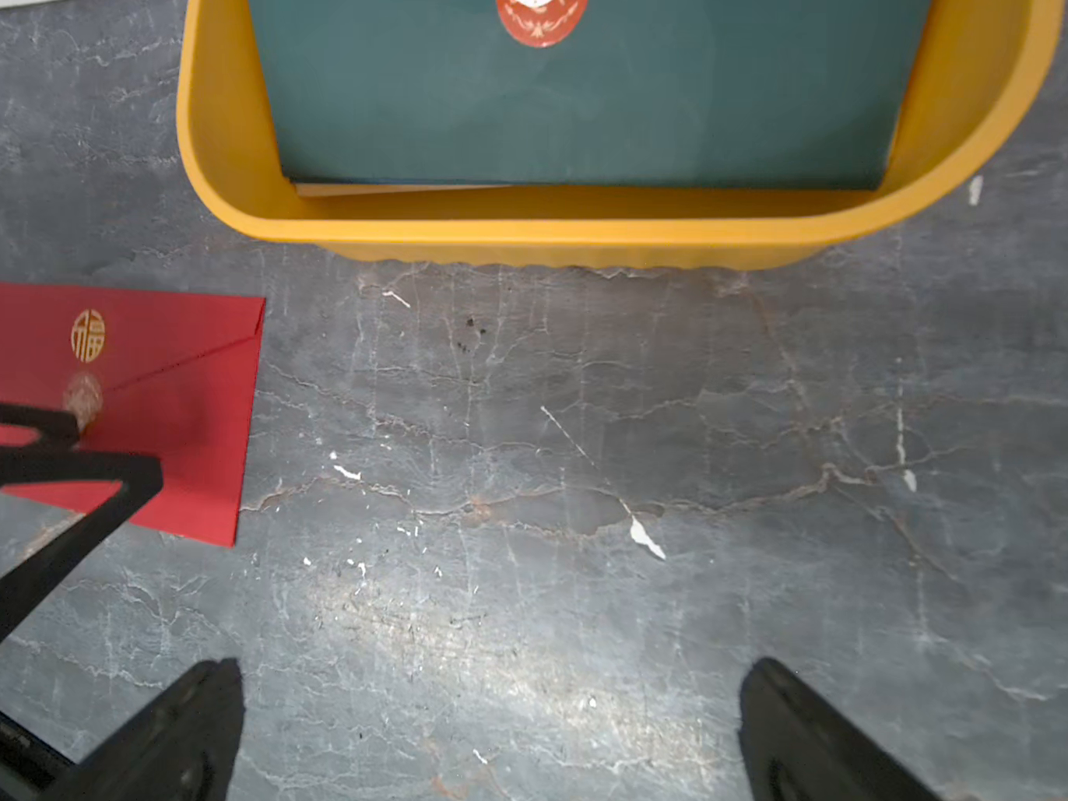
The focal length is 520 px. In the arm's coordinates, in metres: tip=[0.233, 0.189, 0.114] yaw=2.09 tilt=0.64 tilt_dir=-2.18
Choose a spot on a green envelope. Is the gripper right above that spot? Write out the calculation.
Green envelope: pixel (728, 71)
Where the gripper would land: (577, 565)
Gap right in the picture: about 0.053 m
Gap up in the picture: about 0.148 m
Picture right, in the arm's axes = (cos(yaw), sin(yaw)) = (cos(2.09), sin(2.09)) = (-0.496, 0.868)
Picture up, in the arm's axes = (-sin(yaw), cos(yaw)) = (-0.868, -0.496)
Move = gap right * picture right + gap up * picture up = 0.053 * (-0.496, 0.868) + 0.148 * (-0.868, -0.496) = (-0.155, -0.027) m
Target = tip + move = (0.233, 0.189) + (-0.155, -0.027) = (0.078, 0.162) m
Length of the move = sqrt((-0.155)^2 + (-0.027)^2) = 0.157 m
Lined up (within 0.02 m)? 0.157 >= 0.02, so no
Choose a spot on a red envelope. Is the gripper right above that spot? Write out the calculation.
Red envelope: pixel (168, 349)
Where the gripper would land: (577, 565)
Gap right in the picture: about -0.203 m
Gap up in the picture: about 0.086 m
Picture right, in the arm's axes = (cos(yaw), sin(yaw)) = (cos(2.09), sin(2.09)) = (-0.496, 0.868)
Picture up, in the arm's axes = (-sin(yaw), cos(yaw)) = (-0.868, -0.496)
Move = gap right * picture right + gap up * picture up = -0.203 * (-0.496, 0.868) + 0.086 * (-0.868, -0.496) = (0.026, -0.219) m
Target = tip + move = (0.233, 0.189) + (0.026, -0.219) = (0.259, -0.030) m
Length of the move = sqrt(0.026^2 + (-0.219)^2) = 0.221 m
Lined up (within 0.02 m)? 0.221 >= 0.02, so no
